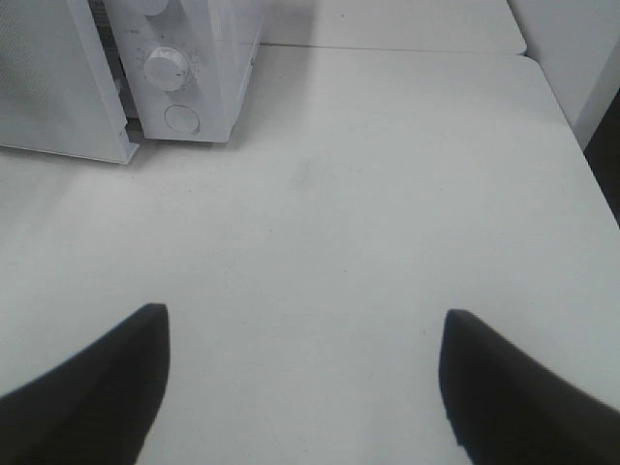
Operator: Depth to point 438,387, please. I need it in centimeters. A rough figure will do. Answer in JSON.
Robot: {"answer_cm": 36}
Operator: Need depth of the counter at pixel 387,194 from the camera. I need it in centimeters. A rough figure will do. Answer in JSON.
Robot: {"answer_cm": 50}
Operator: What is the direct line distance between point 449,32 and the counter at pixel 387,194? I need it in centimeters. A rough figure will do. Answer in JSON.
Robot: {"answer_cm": 35}
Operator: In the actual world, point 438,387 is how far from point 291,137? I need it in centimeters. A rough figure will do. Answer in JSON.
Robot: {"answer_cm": 32}
